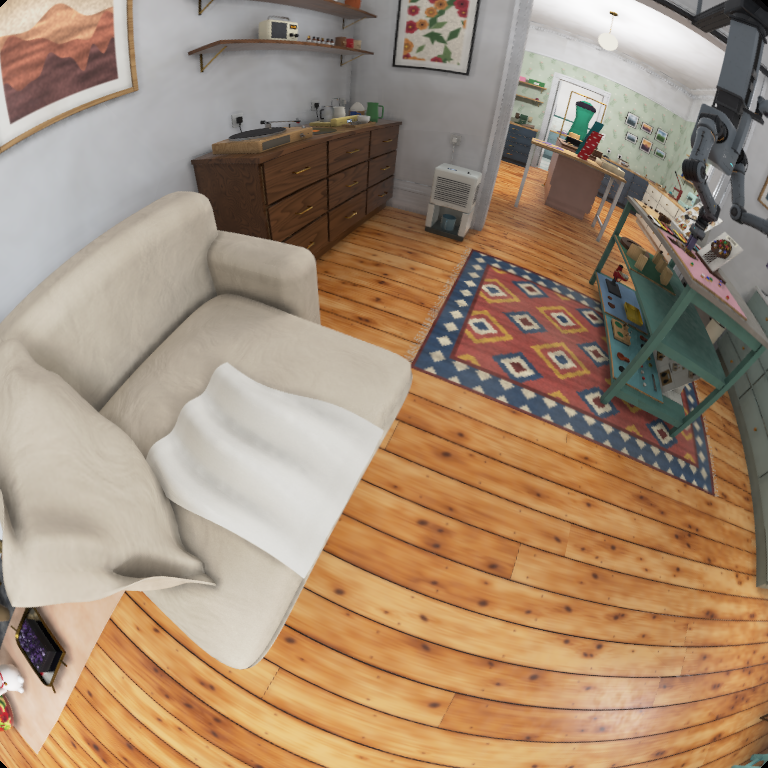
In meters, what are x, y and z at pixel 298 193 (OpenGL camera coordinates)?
(-0.438, 0.975, -1.423)

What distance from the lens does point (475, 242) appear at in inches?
92.24

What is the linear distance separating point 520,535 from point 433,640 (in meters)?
0.494

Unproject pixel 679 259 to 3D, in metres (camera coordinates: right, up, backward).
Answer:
(1.283, 0.540, -0.915)

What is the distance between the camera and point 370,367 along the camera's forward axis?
90.1 cm

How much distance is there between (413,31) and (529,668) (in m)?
3.632

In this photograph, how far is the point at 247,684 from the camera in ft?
2.134

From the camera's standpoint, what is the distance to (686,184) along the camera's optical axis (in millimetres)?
2945

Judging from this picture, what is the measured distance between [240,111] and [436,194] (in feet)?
4.835

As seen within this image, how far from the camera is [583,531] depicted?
3.421 ft

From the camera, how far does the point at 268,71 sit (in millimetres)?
1188

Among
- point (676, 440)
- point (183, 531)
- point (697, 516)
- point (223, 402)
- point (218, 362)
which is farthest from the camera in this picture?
point (676, 440)

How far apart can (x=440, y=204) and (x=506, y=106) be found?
0.963 metres

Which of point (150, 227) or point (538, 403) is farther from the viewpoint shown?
point (538, 403)

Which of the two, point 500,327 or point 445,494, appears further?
point 500,327

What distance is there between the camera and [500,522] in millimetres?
1071

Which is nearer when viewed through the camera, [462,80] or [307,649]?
[307,649]

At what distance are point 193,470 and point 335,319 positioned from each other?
1.174 metres

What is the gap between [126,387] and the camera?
77.1 centimetres

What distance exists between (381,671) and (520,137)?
6893 millimetres

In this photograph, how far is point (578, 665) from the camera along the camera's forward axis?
2.318ft

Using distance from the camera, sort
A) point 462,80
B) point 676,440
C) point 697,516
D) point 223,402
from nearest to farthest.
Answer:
point 223,402 → point 697,516 → point 676,440 → point 462,80

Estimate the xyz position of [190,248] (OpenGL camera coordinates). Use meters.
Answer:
(-0.678, 0.475, -0.927)
